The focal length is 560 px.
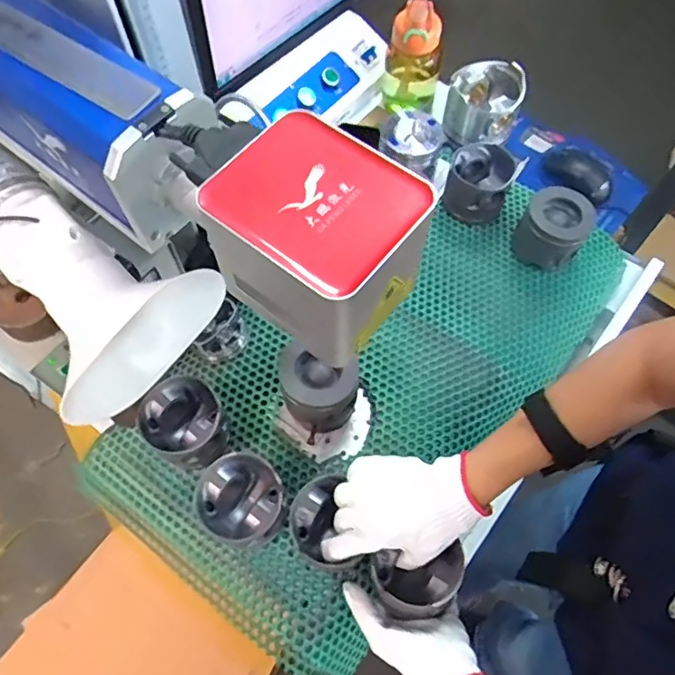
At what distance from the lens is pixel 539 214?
779 mm

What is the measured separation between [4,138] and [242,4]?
0.270 meters

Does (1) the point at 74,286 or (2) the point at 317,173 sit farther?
(1) the point at 74,286

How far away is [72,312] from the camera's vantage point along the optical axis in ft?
1.645

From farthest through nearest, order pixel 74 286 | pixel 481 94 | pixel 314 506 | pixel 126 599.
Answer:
pixel 126 599 → pixel 481 94 → pixel 314 506 → pixel 74 286

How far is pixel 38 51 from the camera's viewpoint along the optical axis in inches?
16.13

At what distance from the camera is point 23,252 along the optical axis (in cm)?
50.6

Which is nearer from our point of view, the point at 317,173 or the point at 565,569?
the point at 317,173

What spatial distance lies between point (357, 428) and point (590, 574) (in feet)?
0.993

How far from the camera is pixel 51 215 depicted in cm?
50.9

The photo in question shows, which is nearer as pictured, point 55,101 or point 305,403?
point 55,101

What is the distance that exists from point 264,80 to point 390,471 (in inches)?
28.44

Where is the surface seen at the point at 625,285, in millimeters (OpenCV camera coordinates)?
(451, -82, 873)

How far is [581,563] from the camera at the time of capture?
488 mm

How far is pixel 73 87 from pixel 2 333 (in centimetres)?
30.0

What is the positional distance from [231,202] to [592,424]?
35.4 cm

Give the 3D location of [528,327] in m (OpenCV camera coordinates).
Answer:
(0.261, -0.014, 0.763)

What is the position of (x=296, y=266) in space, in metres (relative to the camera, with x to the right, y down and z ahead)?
(-0.023, -0.039, 0.305)

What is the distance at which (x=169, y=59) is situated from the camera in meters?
0.543

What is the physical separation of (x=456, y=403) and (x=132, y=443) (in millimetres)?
401

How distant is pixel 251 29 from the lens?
607 millimetres

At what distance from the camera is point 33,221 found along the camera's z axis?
1.662ft

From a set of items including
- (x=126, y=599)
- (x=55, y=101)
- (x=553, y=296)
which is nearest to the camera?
(x=55, y=101)
